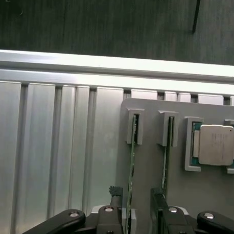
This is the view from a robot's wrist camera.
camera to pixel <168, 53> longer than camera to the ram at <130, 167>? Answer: yes
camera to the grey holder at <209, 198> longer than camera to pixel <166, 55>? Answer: no
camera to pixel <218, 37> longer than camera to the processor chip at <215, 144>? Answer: yes
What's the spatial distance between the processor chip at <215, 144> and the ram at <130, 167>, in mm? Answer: 94 millimetres
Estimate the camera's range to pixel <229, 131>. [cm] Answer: 21.0 centimetres
